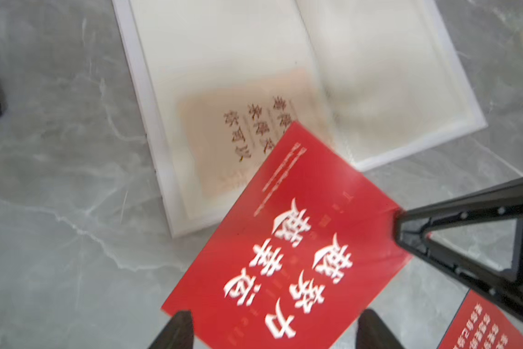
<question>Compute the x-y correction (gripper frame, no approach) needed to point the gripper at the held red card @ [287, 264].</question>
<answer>0.8 cm right / 4.7 cm down</answer>
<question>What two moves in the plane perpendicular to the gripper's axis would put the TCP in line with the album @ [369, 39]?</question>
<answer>12.1 cm right / 3.2 cm up</answer>
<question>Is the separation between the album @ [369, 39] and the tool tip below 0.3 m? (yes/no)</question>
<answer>no</answer>
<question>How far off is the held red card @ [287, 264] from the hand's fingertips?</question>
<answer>8.6 cm</answer>
